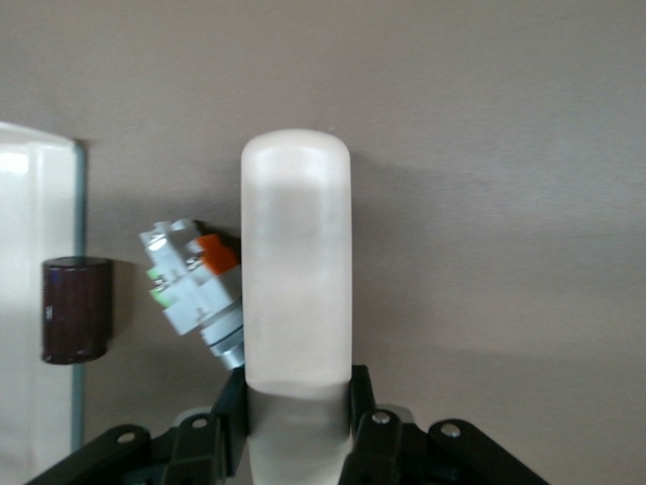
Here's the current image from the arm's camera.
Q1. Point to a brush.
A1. I can't spot any brush.

